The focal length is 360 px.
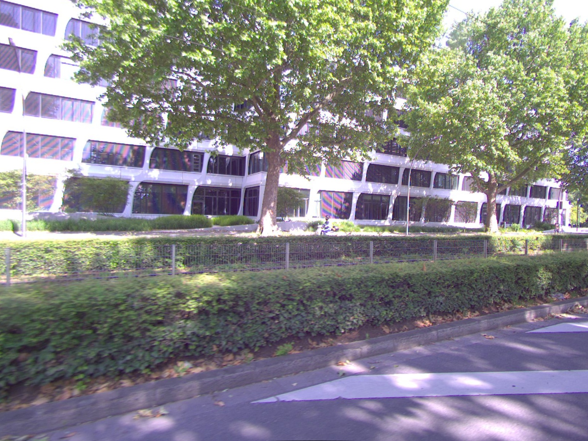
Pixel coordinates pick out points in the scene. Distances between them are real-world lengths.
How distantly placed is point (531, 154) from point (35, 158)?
4697 cm

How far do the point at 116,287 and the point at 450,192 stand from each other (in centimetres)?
5012

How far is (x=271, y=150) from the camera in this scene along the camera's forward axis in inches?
959

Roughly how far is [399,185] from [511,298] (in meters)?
41.3

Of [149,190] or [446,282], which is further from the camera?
[149,190]

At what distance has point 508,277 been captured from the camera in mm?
6116

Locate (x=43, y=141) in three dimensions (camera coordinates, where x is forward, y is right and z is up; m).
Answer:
(34.06, -22.48, 6.83)

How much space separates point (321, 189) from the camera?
134ft

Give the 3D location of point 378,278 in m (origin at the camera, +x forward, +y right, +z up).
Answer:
(4.82, 1.14, -0.76)

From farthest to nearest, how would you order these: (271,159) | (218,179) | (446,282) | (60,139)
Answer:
(218,179)
(60,139)
(271,159)
(446,282)

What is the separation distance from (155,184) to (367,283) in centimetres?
3734

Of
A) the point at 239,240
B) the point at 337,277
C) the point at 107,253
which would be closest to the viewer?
the point at 337,277

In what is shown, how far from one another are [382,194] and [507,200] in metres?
25.6

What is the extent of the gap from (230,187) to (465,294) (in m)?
37.9

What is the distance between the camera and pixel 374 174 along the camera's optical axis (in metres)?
44.1

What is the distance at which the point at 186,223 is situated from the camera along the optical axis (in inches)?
1136

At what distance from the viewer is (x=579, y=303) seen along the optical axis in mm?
6512

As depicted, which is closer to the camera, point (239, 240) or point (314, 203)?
point (239, 240)

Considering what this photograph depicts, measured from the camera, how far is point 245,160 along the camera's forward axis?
134ft

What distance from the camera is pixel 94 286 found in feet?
24.9

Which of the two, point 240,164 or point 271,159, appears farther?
point 240,164

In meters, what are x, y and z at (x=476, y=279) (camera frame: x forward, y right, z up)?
(5.70, 2.97, -0.91)

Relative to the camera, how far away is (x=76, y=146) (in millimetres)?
34871
